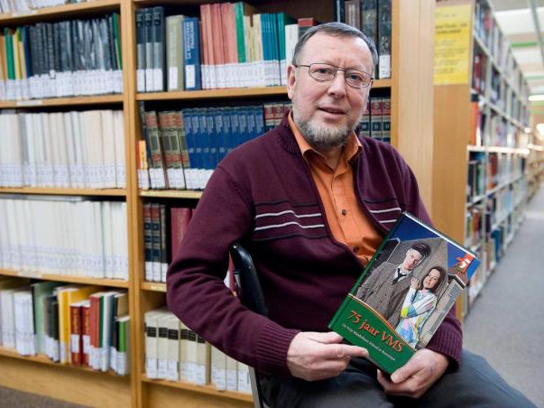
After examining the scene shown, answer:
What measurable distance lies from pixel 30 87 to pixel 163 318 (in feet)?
3.77

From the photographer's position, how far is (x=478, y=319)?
137 inches

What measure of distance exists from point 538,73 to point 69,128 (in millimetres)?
11593

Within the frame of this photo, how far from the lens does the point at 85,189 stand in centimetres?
216

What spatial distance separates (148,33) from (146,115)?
32 cm

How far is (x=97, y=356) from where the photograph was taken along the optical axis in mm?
2177

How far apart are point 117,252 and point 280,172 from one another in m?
1.13

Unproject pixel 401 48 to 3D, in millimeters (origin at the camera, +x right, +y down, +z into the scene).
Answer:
(436, -523, 1742)

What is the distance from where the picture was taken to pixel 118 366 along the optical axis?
2.16m

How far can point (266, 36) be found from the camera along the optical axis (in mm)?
1898

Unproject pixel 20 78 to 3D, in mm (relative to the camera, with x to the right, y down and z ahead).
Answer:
(-1099, -549, 2253)

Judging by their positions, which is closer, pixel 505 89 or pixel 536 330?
pixel 536 330

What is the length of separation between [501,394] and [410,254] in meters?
0.35

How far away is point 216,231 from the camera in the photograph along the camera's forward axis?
3.87 feet

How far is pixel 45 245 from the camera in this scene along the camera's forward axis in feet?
7.40

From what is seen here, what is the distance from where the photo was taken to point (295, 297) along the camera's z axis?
4.03 ft

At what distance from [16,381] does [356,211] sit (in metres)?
2.00

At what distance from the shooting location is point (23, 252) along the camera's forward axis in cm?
230

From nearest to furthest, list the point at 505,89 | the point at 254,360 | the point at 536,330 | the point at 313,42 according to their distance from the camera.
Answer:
the point at 254,360, the point at 313,42, the point at 536,330, the point at 505,89

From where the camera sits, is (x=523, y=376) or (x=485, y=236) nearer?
(x=523, y=376)

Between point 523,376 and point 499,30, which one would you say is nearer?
point 523,376

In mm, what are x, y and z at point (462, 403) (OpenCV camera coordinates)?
(403, 423, 1097)

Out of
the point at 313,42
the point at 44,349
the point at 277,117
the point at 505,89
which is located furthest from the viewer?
the point at 505,89
